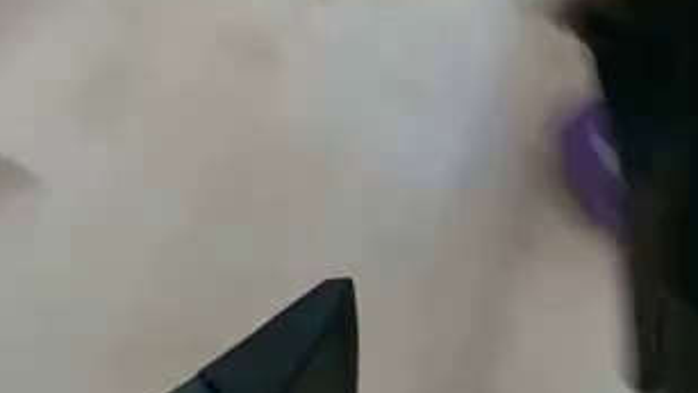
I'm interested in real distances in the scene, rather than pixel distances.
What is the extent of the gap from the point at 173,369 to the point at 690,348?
16.9 centimetres

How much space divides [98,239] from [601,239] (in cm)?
20.2

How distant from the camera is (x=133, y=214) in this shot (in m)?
0.25

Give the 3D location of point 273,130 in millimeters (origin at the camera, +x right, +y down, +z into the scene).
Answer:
(-28, -26, 296)

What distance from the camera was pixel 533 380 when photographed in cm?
26.1

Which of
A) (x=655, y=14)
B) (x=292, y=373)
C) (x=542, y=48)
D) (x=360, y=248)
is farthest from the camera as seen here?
(x=542, y=48)

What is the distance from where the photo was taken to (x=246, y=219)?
0.27m

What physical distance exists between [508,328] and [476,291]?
0.059 ft

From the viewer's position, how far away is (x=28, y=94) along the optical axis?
0.889ft

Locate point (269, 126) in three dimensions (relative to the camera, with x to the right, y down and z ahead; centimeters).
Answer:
(-3.0, -2.7, 29.6)

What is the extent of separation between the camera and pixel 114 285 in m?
0.24

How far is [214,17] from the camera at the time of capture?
1.066 ft

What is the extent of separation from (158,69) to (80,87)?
3.0cm

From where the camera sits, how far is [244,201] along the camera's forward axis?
0.888ft

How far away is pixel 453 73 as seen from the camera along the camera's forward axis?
35.3 cm

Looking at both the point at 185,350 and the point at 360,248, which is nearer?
the point at 185,350

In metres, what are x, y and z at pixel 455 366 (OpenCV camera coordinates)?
(0.037, 0.059, 0.256)

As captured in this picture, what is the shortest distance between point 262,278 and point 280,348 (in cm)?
17.4

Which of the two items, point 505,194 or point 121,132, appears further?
point 505,194

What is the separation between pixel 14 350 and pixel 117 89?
0.349 ft

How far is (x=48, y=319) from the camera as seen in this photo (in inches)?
8.82

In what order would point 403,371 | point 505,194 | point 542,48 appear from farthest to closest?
point 542,48, point 505,194, point 403,371

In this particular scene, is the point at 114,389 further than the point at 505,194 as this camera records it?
No
